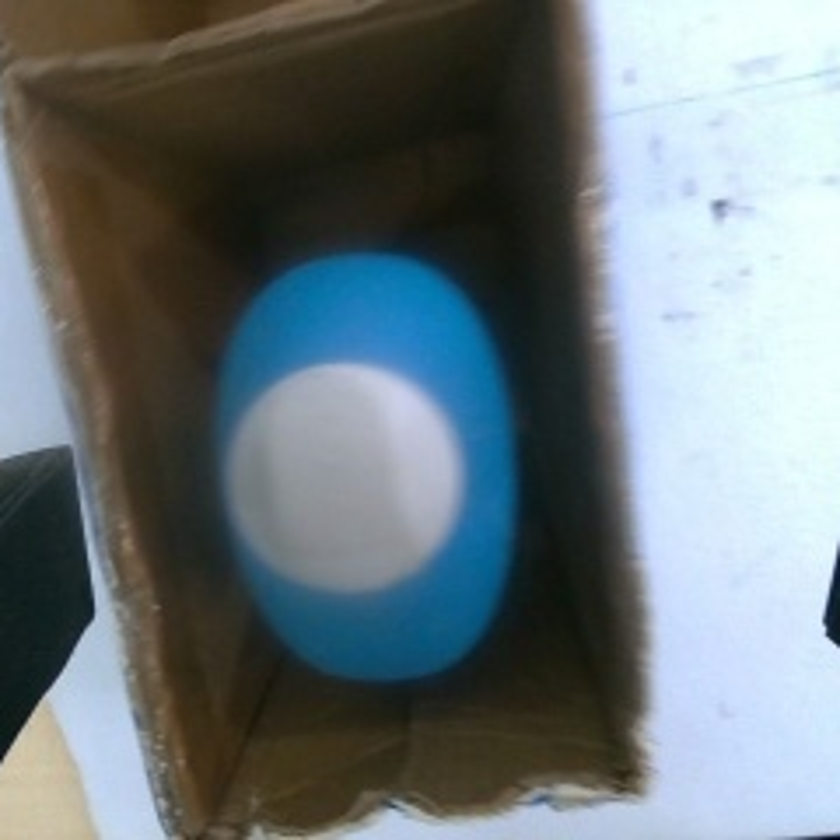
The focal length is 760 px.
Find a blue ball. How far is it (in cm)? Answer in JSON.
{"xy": [365, 414], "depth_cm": 10.8}
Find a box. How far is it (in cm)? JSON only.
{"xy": [190, 183], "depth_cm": 21.9}
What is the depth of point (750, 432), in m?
0.289
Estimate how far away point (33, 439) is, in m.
0.322
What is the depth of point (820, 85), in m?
0.269
